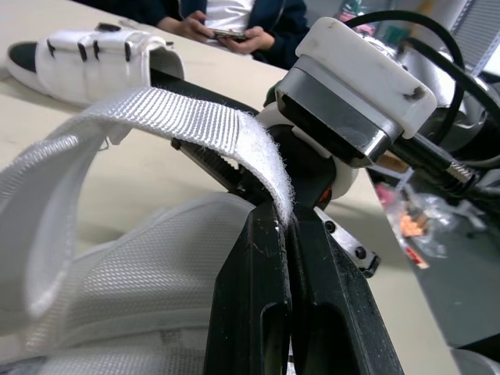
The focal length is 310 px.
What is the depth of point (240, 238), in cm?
7.4
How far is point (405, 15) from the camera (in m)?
0.168
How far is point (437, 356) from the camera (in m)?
0.194
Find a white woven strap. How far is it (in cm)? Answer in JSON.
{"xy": [83, 66], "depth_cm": 27.6}
